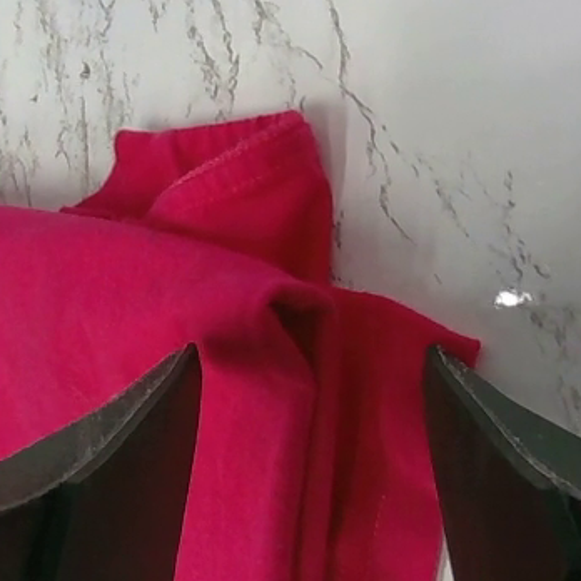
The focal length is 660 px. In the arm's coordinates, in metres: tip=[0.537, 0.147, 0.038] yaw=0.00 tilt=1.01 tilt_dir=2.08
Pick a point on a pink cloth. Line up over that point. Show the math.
Pink cloth: at (306, 570)
Going straight down, the gripper lands at: (330, 362)
Error right in the picture: about -0.007 m
Error up in the picture: about -0.052 m
Picture right, in the arm's axes = (cos(yaw), sin(yaw)) = (cos(0.00), sin(0.00)) = (1.000, 0.000)
Picture up, in the arm's axes = (-sin(yaw), cos(yaw)) = (0.000, 1.000)
Move = error right * picture right + error up * picture up = -0.007 * (1.000, 0.000) + (-0.052) * (0.000, 1.000) = (-0.007, -0.052) m
Target = tip + move = (0.537, 0.147) + (-0.007, -0.052) = (0.530, 0.095) m
Length of the move = sqrt((-0.007)^2 + (-0.052)^2) = 0.052 m
Lined up before the move (within 0.02 m)? 0.052 >= 0.02, so no
